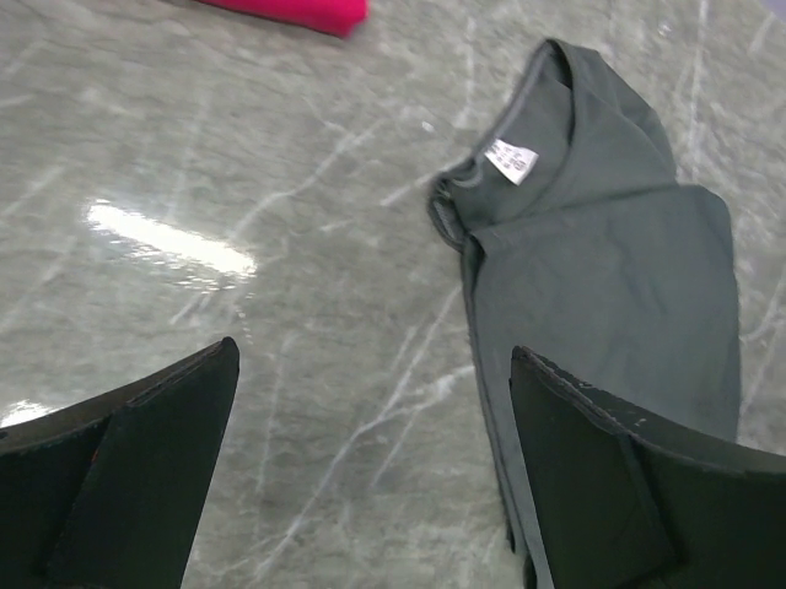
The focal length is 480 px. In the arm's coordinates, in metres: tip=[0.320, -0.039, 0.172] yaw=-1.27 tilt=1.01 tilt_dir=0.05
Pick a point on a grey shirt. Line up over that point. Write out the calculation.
Grey shirt: pixel (614, 258)
Spot straight below the gripper: (288, 344)
Error right in the image ≈ 0.238 m
Error up in the image ≈ 0.066 m
Image right, in the arm's axes = (cos(yaw), sin(yaw)) = (cos(-1.27), sin(-1.27)) = (0.296, -0.955)
Image up, in the arm's axes = (-sin(yaw), cos(yaw)) = (0.955, 0.296)
Move = error right · image right + error up · image up = 0.238 · (0.296, -0.955) + 0.066 · (0.955, 0.296) = (0.133, -0.208) m
Target = tip + move = (0.320, -0.039) + (0.133, -0.208) = (0.453, -0.247) m
Length of the move = √(0.133² + (-0.208)²) = 0.247 m
Lined up to begin with (within 0.02 m)? 0.247 ≥ 0.02, so no
